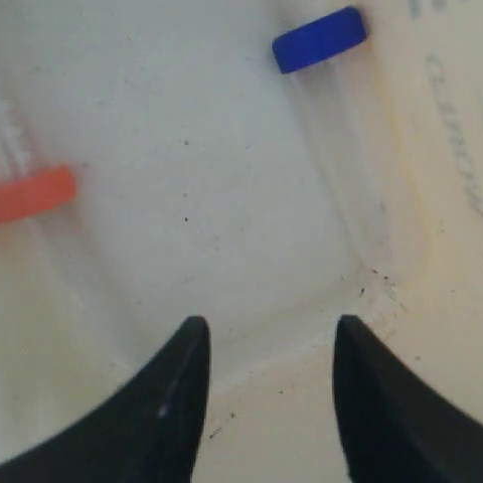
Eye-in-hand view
**Is the gripper's right side, from the camera's view, the side facing the orange-red-capped tube @ (21, 194)?**
No.

**If you cut the photo vertically between the blue-capped tube @ (320, 38) and the orange-red-capped tube @ (21, 194), would the orange-red-capped tube @ (21, 194) be on the left-hand piece?**
Yes.

**Measuring distance in pixels from the image's bottom edge, which of the orange-red-capped tube @ (21, 194) or the blue-capped tube @ (320, 38) is closer?**
The orange-red-capped tube.

